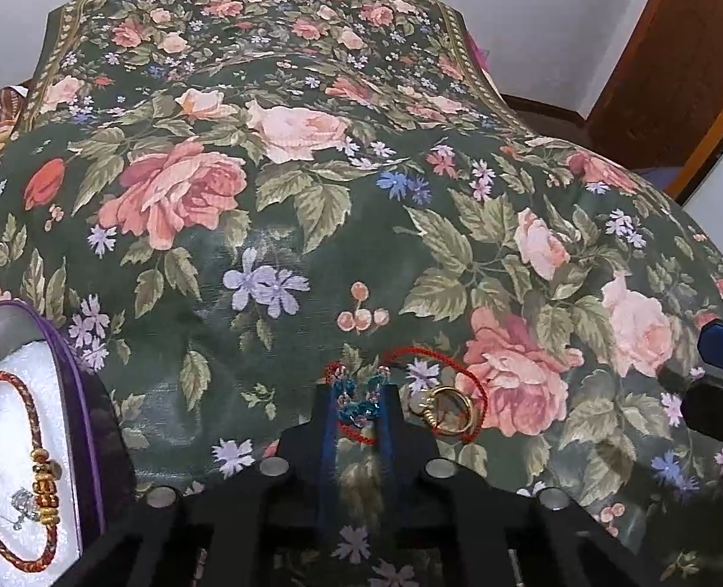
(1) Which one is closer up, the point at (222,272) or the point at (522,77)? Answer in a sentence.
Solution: That would be the point at (222,272).
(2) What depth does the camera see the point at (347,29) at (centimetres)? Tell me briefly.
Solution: About 44.7 cm from the camera.
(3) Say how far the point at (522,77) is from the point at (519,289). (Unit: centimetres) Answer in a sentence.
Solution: I'd say 194.8 cm.
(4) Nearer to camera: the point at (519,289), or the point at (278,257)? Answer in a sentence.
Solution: Pretty sure it's the point at (278,257).
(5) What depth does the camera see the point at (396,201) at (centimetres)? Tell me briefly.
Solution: Looks like 14.7 cm.
